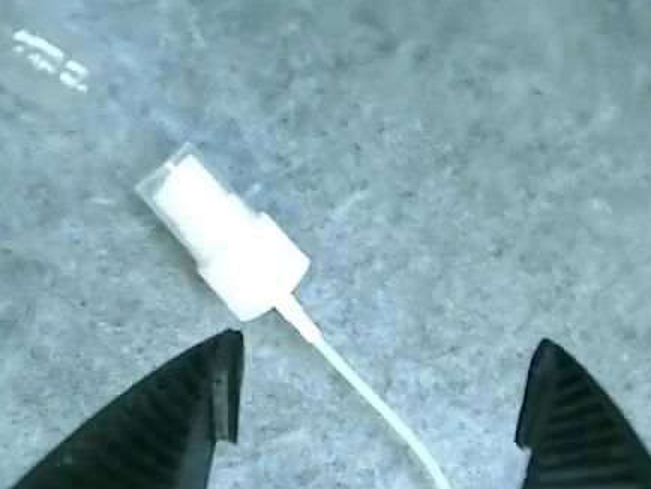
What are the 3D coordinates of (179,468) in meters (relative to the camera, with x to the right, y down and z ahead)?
(-0.019, 0.028, 0.086)

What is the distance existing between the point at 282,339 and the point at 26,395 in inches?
2.77

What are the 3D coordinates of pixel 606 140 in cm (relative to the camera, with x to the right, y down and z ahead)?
(7.3, -2.7, 17.9)

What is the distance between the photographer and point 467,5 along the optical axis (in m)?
0.164

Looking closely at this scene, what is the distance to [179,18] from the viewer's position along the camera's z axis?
15.6cm

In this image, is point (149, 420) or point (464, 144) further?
point (464, 144)

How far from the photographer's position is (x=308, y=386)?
0.190 metres

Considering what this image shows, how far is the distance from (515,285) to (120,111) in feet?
0.373

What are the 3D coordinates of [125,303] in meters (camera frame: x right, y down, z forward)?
(-0.052, 0.016, 0.175)

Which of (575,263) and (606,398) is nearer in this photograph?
(606,398)

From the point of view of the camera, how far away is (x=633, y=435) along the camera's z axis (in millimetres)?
104

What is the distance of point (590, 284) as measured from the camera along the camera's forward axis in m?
0.192

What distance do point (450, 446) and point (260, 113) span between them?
11.2cm

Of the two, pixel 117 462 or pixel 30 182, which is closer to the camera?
pixel 117 462

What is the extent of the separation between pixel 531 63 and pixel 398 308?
72mm

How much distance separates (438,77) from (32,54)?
0.097 m

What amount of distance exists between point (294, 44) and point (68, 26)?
53 mm

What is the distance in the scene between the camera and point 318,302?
182 mm

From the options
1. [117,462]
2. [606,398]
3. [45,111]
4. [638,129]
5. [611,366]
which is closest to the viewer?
[117,462]

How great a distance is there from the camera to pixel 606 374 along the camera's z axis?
202mm

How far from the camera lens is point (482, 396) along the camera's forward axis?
198mm

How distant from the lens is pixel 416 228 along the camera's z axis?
0.180m

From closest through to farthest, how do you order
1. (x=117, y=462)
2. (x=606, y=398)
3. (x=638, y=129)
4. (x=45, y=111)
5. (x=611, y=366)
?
(x=117, y=462), (x=606, y=398), (x=45, y=111), (x=638, y=129), (x=611, y=366)
